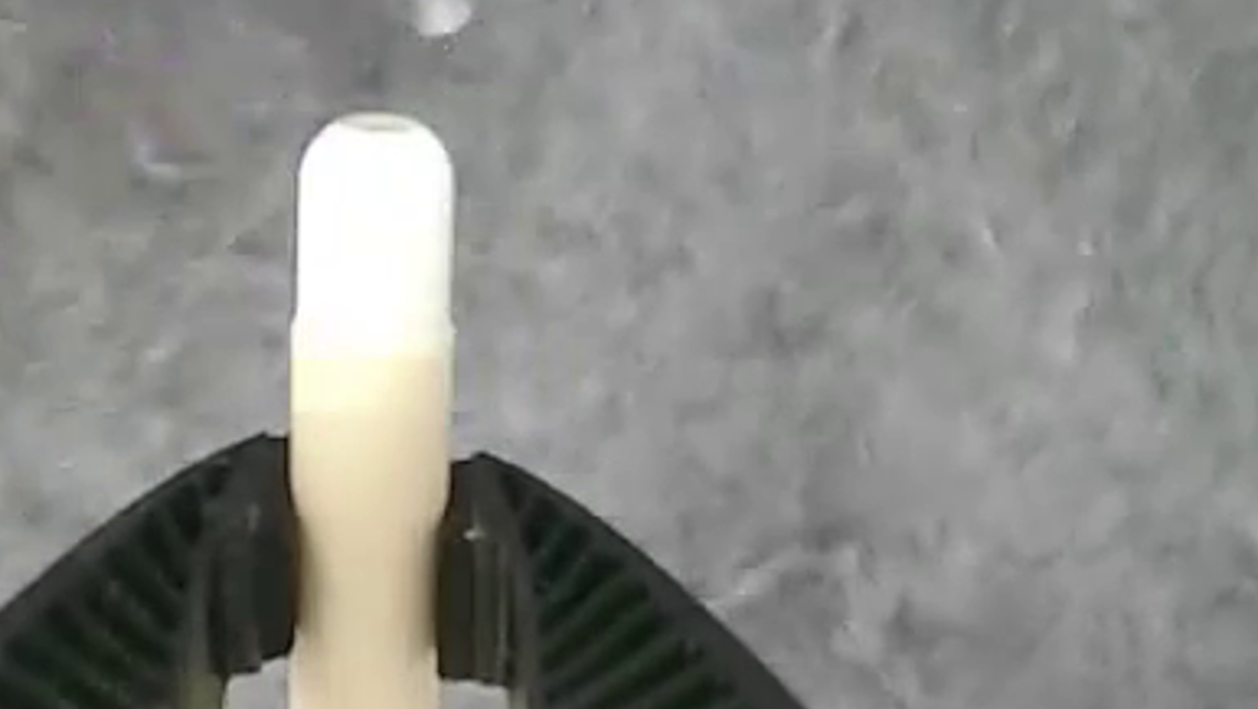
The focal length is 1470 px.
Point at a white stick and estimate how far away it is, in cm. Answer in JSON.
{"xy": [374, 174], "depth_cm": 11.1}
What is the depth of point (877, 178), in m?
0.239
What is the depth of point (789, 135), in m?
0.237
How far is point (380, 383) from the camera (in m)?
0.116
